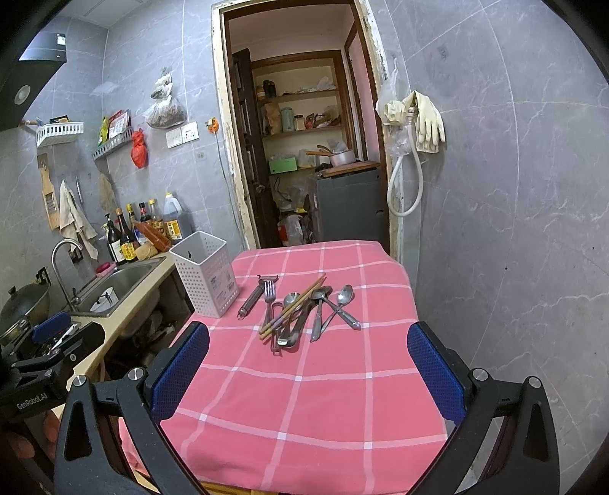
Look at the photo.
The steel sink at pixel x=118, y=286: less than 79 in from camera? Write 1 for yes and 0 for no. 1
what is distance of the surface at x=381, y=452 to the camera 0.190 m.
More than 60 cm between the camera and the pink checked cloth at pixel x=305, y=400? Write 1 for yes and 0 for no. 0
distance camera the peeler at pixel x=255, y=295 0.531 m.
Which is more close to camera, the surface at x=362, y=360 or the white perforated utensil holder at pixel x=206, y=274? The surface at x=362, y=360.
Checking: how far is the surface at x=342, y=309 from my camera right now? 0.432 m.
